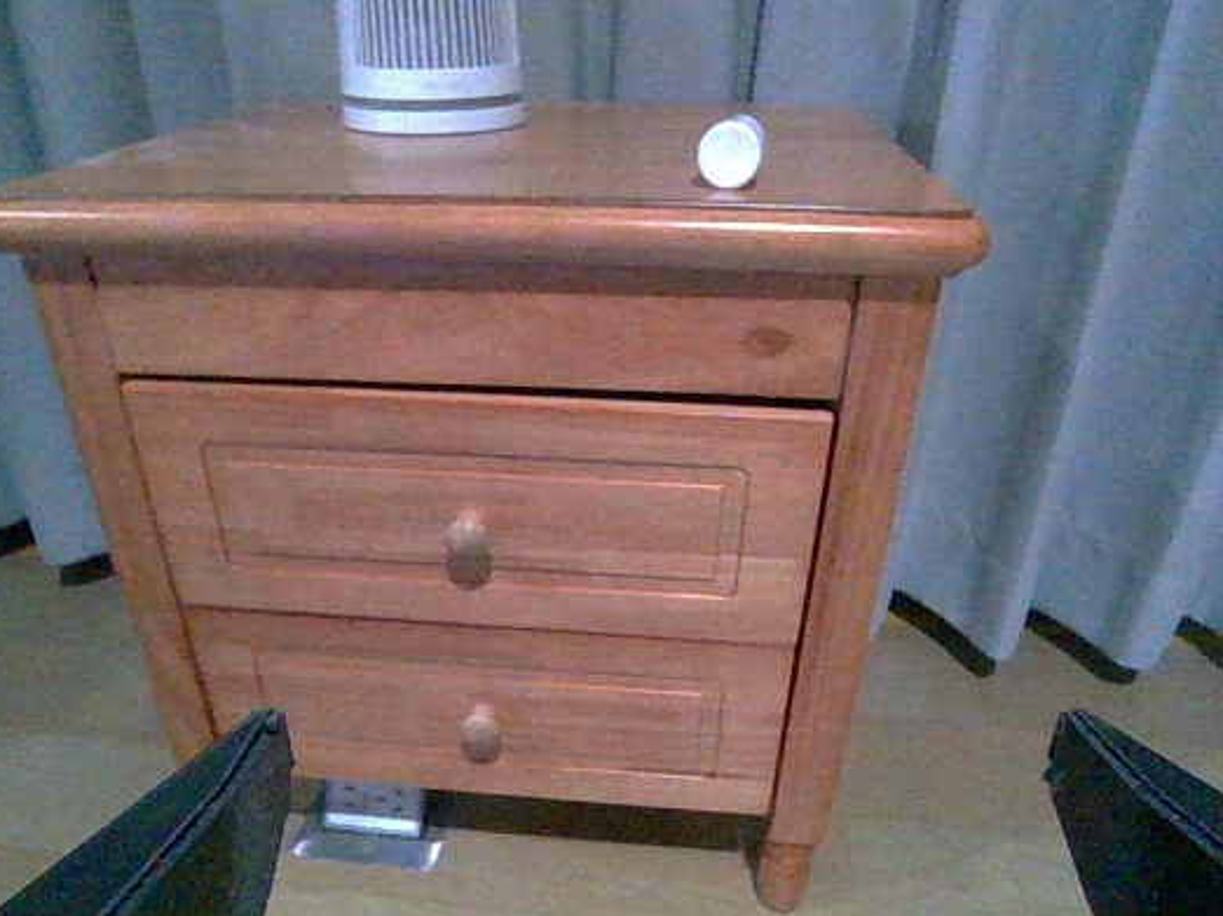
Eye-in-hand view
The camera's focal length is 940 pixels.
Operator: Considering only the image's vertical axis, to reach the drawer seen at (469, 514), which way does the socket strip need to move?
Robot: up
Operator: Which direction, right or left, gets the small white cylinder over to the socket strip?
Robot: left
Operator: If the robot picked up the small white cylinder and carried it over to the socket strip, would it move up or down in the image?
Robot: down
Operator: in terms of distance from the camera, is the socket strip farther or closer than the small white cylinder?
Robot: farther
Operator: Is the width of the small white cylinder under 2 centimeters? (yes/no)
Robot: no
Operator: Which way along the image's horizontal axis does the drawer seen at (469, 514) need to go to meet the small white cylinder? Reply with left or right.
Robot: right
